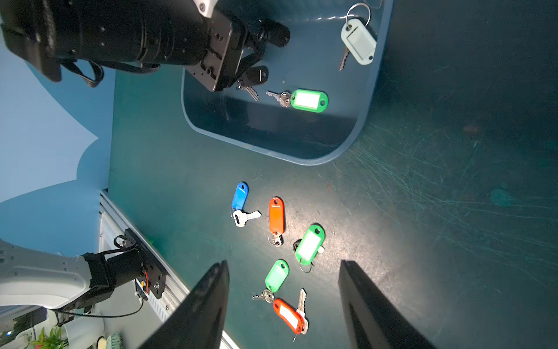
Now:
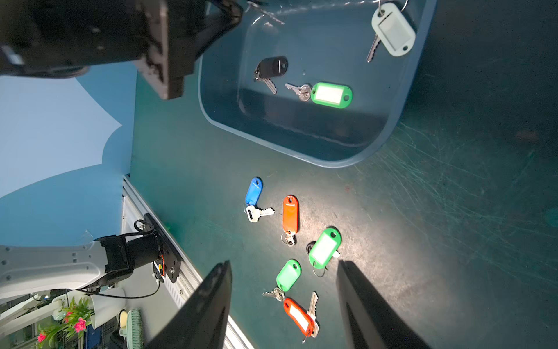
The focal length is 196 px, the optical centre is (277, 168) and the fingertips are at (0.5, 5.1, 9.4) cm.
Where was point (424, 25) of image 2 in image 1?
[381, 38]
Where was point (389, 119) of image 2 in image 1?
[358, 119]
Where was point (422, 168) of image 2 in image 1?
[391, 163]
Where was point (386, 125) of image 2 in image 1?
[355, 124]
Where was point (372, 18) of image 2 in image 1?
[341, 32]
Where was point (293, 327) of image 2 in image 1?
[284, 327]
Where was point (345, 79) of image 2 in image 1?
[321, 85]
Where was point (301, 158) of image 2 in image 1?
[284, 159]
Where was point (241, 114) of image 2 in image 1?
[224, 121]
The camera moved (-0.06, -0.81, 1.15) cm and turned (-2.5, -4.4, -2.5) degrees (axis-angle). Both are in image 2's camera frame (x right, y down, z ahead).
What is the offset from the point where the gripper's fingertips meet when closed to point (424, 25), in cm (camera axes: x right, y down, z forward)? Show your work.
In image 1: (381, 38)
Lens distortion: small
With the camera's turn undone = (381, 38) rotated by (2.5, 4.4, 2.5) degrees = (411, 24)
Disparity in x = 411 - 424 = -13 px
Pixels from centre = 411 - 277 = 134 px
Depth = (focal length * move right - pixels from centre * move ahead) / disparity = (196 * (-0.06) - 134 * 1.15) / (-13) = (-11.76 - 154.1) / (-13) = -165.86 / (-13) = 12.8 cm
Right of the camera: about 9.6 cm
Down from the camera: about -8.7 cm
Offset = (right, down, depth) - fingertips = (9.6, -8.7, 12.8) - (0.5, 5.1, 9.4) = (9.1, -13.8, 3.4) cm
Between the fingers? no
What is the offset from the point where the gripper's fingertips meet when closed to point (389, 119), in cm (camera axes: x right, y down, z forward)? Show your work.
In image 1: (358, 119)
Lens distortion: small
With the camera's turn undone = (358, 119) rotated by (2.5, 4.4, 2.5) degrees = (380, 112)
Disparity in x = 380 - 389 = -9 px, too small to triangulate
Estimated depth: about 13.3 cm
Right of the camera: about 7.6 cm
Down from the camera: about -3.0 cm
Offset = (right, down, depth) - fingertips = (7.6, -3.0, 13.3) - (0.5, 5.1, 9.4) = (7.1, -8.1, 3.9) cm
Between the fingers? no
